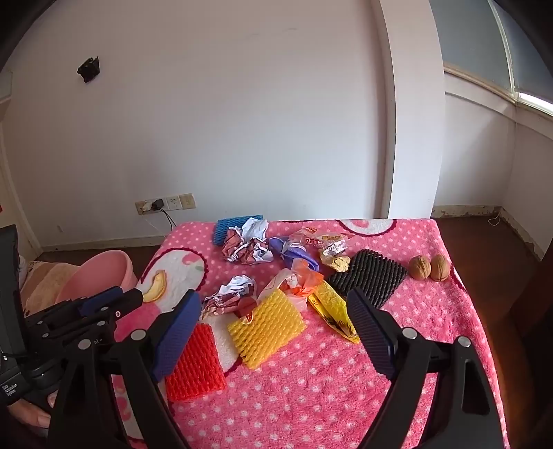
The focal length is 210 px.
Depth of the spot at [156, 72] from the viewer, in mm?
The depth is 657 millimeters.

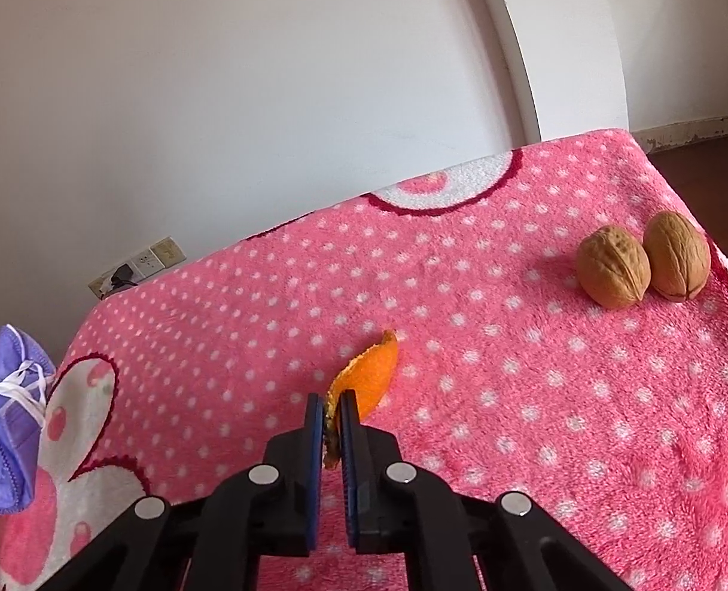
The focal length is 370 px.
Depth of the spot at [462, 245] from the viewer, in mm?
The depth is 193 millimeters.

